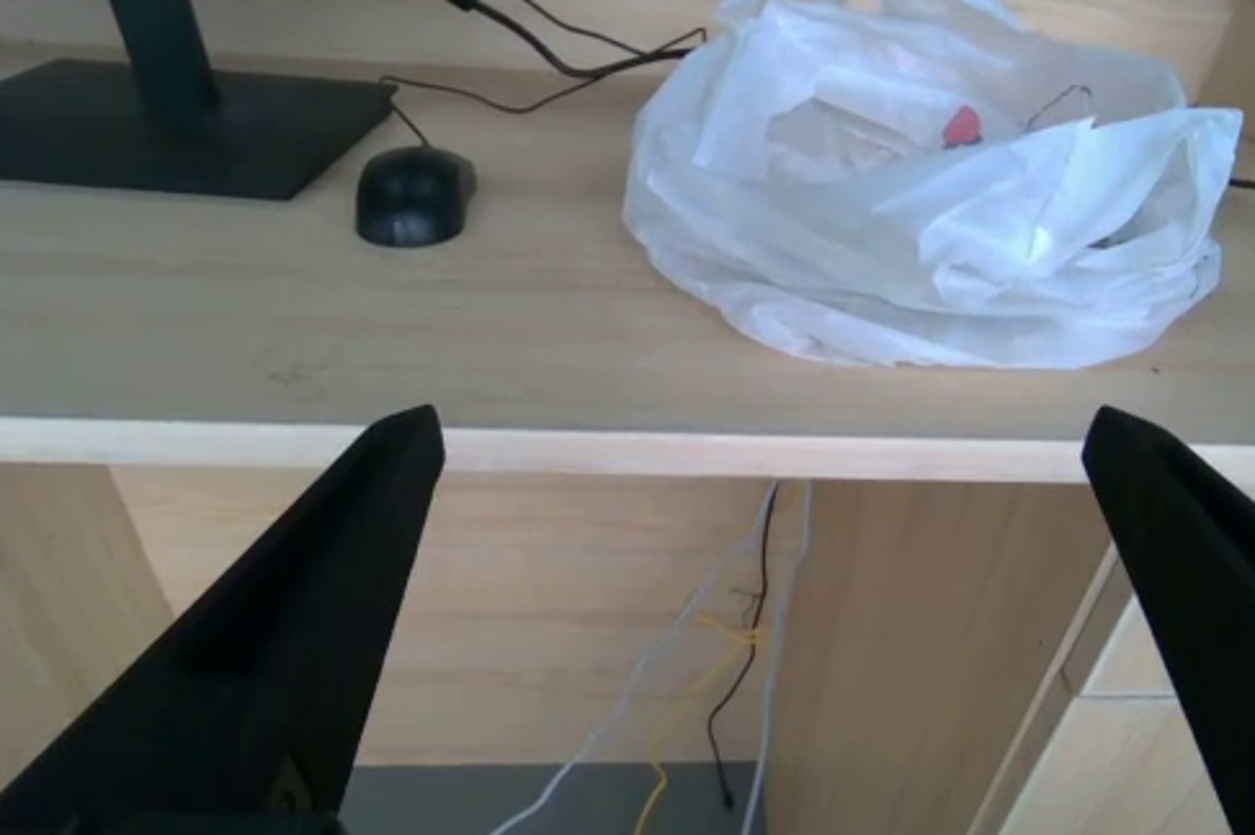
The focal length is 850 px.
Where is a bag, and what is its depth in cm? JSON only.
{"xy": [931, 179], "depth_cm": 31.3}
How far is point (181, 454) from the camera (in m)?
0.288
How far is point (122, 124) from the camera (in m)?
0.484
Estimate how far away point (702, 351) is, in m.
0.343
